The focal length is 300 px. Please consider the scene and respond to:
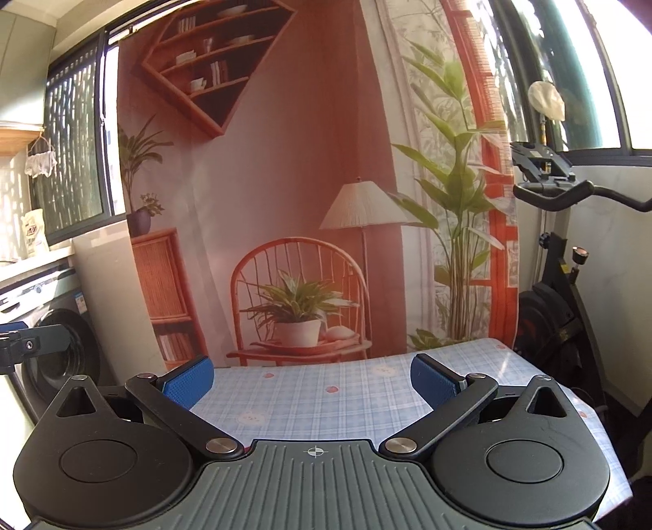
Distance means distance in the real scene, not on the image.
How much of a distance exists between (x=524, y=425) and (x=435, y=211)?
0.84 m

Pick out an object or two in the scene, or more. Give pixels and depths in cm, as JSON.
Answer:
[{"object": "exercise bike", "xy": [558, 285], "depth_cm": 73.1}, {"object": "washing machine", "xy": [83, 340], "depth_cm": 123.4}, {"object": "table", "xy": [326, 391], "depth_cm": 66.6}]

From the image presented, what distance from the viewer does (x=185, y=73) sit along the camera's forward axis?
727mm

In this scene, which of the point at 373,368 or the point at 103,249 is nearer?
the point at 373,368

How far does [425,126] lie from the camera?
0.73m

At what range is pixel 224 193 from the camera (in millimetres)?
833

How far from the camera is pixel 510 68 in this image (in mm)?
981

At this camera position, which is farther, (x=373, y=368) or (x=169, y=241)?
(x=169, y=241)

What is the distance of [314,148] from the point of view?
2.551 ft

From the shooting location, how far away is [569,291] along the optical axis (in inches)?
26.70

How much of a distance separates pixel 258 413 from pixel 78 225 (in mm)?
1537

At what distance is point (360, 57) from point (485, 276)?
0.75 meters

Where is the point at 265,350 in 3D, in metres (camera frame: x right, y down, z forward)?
(-0.156, 0.214, 0.973)

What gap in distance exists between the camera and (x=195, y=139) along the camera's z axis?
2.594 ft

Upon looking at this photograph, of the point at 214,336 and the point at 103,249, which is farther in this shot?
the point at 103,249

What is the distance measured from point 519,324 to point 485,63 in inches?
36.61

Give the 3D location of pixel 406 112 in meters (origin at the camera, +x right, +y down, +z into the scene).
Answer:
(0.261, -0.480, 0.727)

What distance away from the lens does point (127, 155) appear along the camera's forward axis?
0.82 meters
